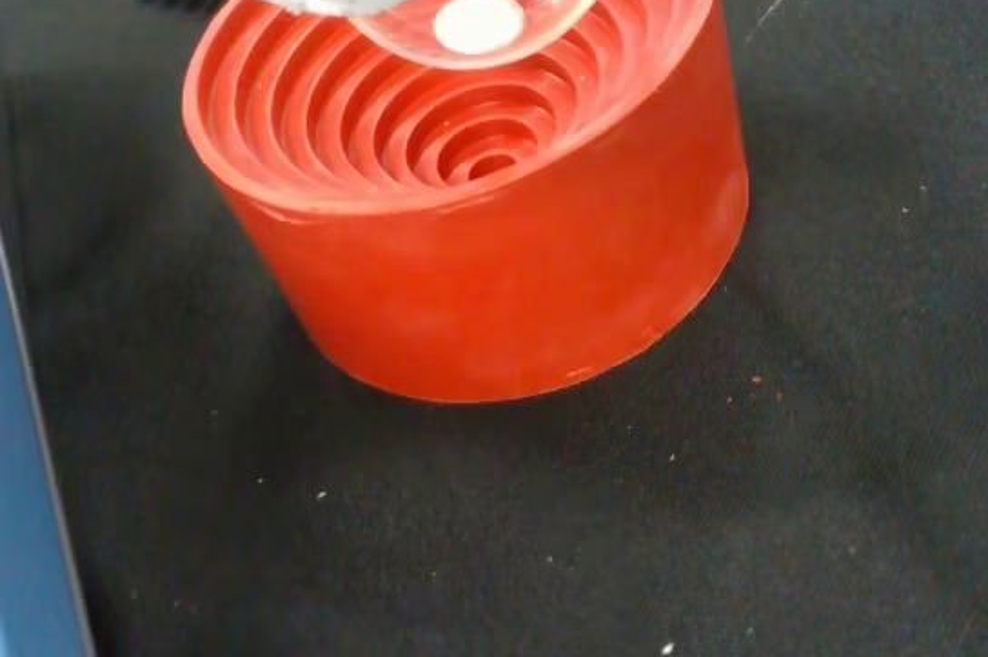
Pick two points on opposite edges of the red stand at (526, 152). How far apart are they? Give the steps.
Physical span ≈ 8.5 cm
Edge pixels: (250, 240), (735, 86)
Span in pixels = √((735 - 250)² + (240 - 86)²) = 509 px
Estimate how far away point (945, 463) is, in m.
0.159
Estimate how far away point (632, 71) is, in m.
0.179
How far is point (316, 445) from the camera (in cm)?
19.6
